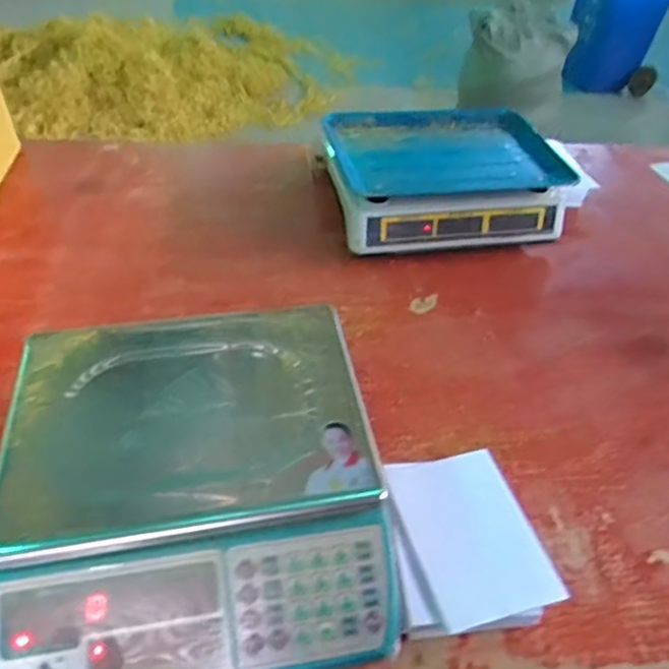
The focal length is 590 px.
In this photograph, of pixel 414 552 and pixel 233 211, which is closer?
pixel 414 552

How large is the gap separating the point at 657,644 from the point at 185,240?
70.7cm

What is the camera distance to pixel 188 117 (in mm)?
2541

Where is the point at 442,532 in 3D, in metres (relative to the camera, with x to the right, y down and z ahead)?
(0.096, 0.175, 0.523)

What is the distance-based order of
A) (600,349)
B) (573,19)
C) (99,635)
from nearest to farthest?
(99,635) < (600,349) < (573,19)

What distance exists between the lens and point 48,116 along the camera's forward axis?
8.299 feet

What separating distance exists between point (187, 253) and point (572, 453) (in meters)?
0.549

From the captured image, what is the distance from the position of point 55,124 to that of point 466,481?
2.594m

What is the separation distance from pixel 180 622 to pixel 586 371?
1.718ft

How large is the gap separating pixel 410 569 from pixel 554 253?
0.579 m

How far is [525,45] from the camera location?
2.185 metres

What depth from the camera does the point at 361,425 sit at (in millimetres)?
502

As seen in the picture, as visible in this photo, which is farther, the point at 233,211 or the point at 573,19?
the point at 573,19

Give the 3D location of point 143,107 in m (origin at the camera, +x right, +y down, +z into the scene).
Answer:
(-0.839, -1.000, 2.600)

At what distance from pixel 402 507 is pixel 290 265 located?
39.4 cm

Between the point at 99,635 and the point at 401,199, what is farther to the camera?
the point at 401,199

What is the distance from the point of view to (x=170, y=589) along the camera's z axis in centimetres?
43.5

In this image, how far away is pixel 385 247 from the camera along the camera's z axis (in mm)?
811

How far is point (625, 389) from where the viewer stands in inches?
27.52

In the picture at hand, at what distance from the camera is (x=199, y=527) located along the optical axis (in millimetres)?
441

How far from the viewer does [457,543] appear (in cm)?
51.5

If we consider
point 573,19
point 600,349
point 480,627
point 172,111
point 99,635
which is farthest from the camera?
point 172,111

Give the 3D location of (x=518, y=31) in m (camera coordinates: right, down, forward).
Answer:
(0.665, -1.100, 2.142)
